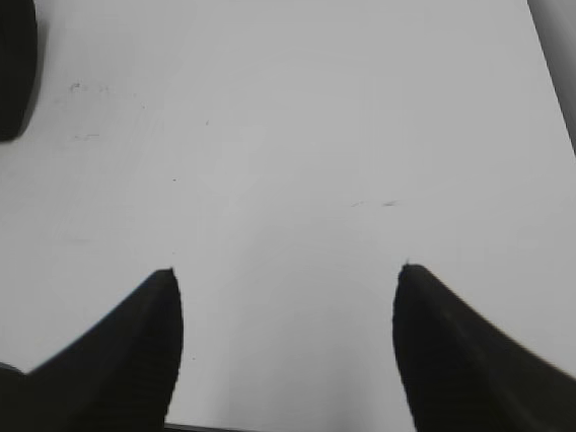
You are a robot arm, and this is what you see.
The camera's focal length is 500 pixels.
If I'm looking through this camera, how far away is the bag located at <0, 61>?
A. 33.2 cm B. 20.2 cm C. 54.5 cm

A.

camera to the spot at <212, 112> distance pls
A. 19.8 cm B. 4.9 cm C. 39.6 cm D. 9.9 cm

C.

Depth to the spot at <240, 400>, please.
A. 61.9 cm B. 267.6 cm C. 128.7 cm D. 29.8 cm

D.

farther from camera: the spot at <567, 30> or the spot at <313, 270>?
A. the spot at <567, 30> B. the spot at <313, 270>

A.

